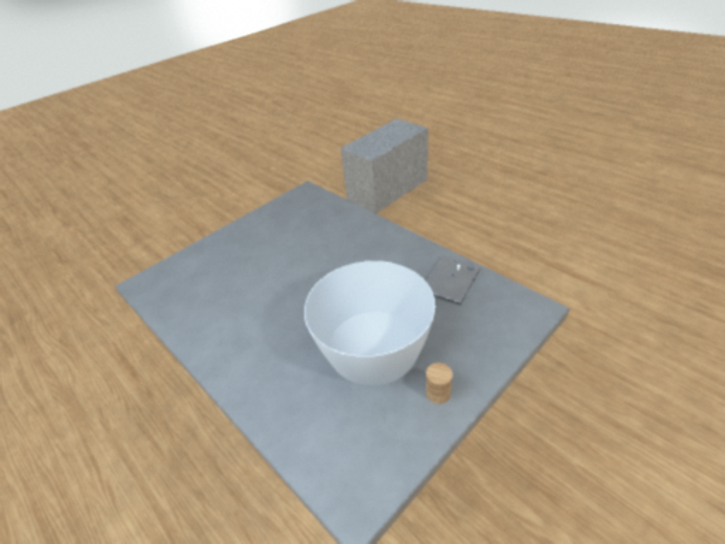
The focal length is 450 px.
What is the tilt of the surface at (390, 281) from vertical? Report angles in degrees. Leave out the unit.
12

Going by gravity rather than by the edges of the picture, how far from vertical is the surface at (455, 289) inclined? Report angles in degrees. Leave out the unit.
90

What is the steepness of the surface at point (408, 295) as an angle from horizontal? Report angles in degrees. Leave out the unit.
77

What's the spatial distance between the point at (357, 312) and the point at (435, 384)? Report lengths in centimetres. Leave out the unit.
22.4

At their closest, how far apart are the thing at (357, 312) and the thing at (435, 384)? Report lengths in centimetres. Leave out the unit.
2.7

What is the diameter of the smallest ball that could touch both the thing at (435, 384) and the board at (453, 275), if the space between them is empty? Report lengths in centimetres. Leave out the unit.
17.4

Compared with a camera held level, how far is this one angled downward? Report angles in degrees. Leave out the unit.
42

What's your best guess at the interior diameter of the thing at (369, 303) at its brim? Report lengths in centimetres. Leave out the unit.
20.1

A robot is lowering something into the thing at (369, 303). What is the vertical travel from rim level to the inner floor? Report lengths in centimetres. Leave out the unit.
10.2

